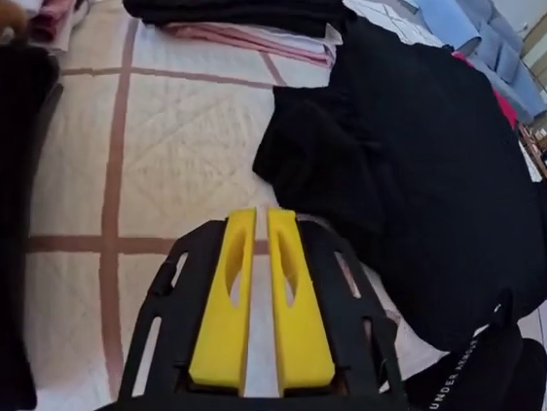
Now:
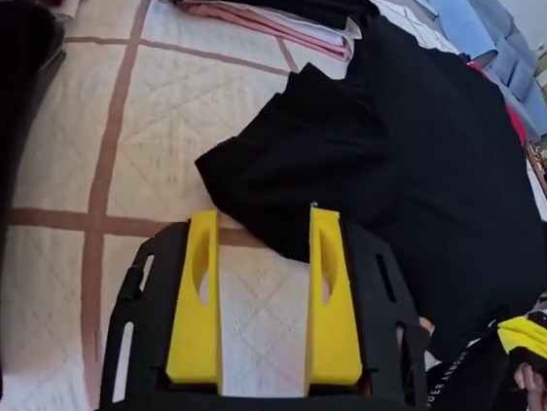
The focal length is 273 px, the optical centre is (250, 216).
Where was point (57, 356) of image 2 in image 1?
[82, 369]
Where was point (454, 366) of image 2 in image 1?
[466, 355]
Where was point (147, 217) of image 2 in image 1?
[156, 235]
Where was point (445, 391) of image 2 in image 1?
[458, 381]
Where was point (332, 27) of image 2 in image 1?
[313, 36]
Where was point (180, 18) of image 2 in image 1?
[167, 43]
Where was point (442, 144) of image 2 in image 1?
[431, 138]
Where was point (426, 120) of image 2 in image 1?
[413, 116]
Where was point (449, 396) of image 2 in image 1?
[461, 387]
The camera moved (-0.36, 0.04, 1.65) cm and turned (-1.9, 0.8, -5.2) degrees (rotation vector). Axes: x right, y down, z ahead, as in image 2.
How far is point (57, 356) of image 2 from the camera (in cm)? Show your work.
Match in image 1: (82, 369)
Lens distortion: too large to triangulate
Depth ~ 13.0 cm
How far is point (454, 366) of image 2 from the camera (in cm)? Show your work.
Match in image 1: (466, 355)
Lens distortion: too large to triangulate
Depth ~ 37.3 cm
